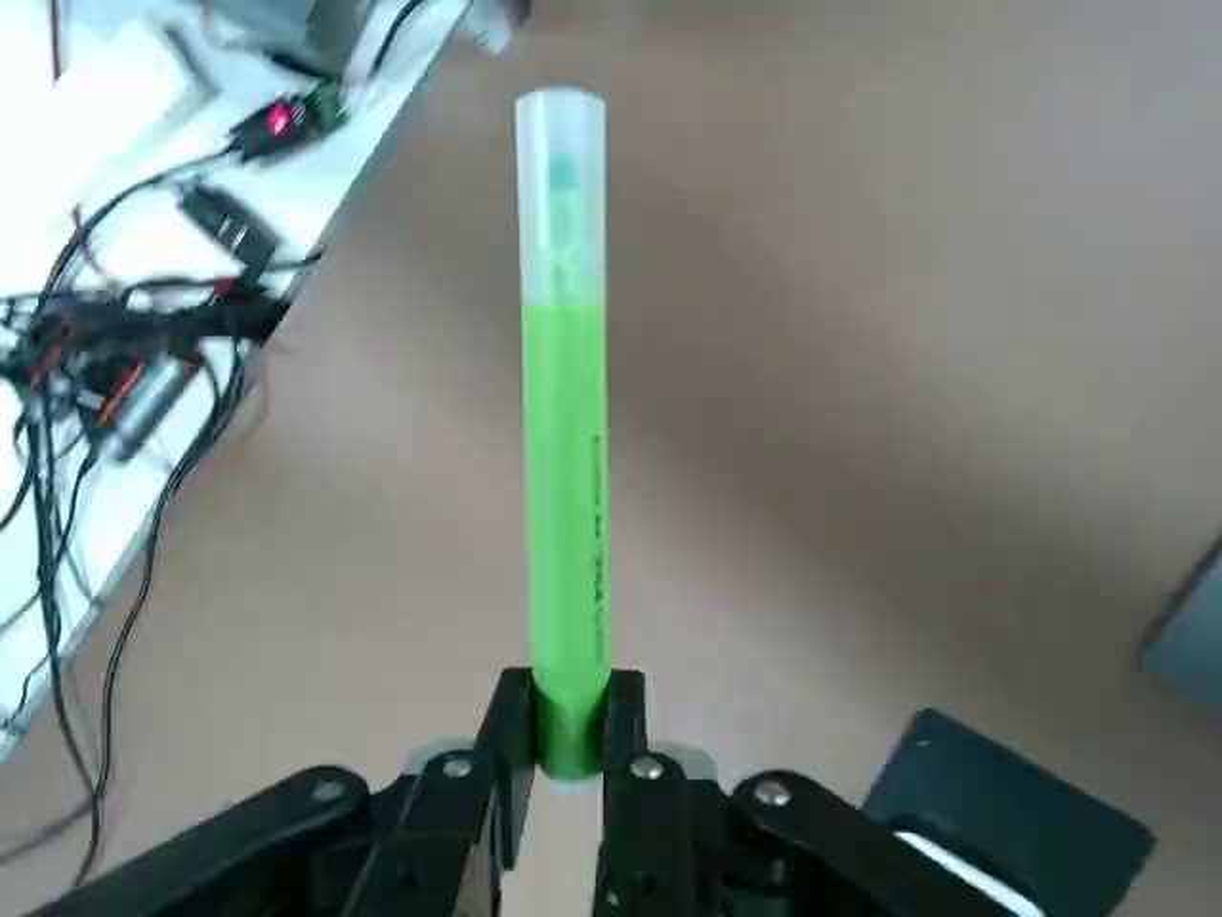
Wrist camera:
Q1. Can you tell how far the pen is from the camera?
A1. 13.3 cm

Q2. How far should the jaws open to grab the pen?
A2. 1.5 cm

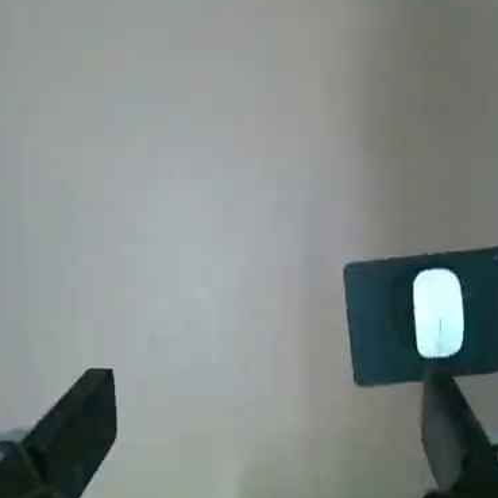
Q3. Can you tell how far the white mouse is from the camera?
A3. 62.3 cm

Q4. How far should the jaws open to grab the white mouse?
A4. 5.9 cm

